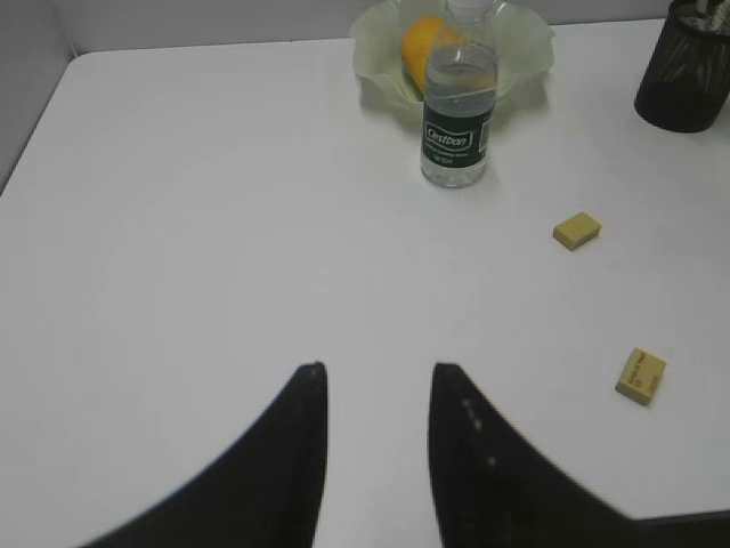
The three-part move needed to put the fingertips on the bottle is 6.9 cm right, 5.5 cm up and 34.8 cm forward.
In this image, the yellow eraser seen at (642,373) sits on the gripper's right.
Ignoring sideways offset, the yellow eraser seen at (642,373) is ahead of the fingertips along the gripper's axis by 21.3 cm.
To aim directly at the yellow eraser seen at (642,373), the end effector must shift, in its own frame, down.
